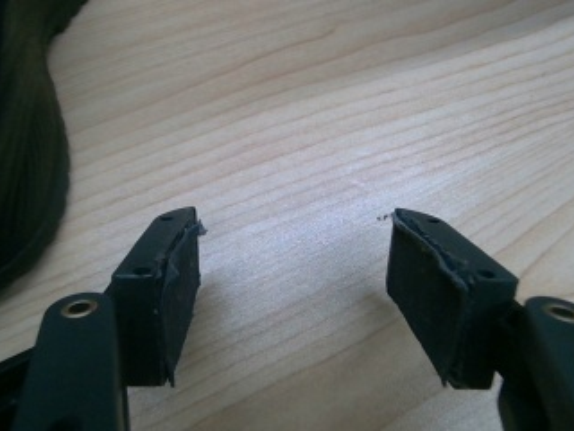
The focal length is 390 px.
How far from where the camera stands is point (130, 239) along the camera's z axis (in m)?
0.154

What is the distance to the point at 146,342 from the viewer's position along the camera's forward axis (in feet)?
0.240

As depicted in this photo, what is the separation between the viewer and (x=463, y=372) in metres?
0.080

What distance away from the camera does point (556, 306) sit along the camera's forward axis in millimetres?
72

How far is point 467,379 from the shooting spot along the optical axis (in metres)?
0.080

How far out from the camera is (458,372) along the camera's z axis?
8.0cm

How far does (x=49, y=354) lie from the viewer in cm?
5.6
